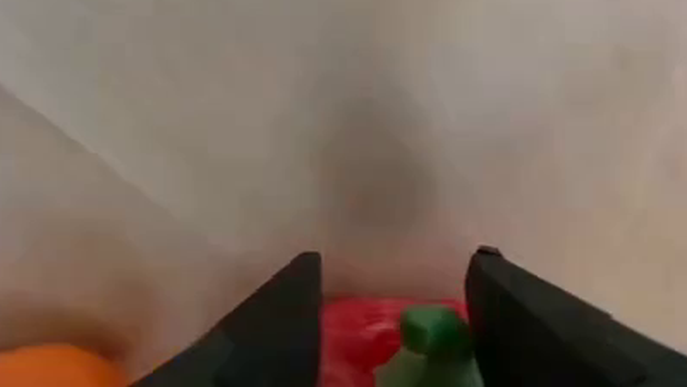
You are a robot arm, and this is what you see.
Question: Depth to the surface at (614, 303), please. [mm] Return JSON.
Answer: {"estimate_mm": 163}

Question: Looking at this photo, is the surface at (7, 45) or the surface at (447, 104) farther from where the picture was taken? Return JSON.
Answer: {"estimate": "surface at (447, 104)"}

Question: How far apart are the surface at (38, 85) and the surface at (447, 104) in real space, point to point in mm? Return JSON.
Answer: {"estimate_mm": 68}

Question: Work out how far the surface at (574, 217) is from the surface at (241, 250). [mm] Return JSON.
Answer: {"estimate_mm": 80}

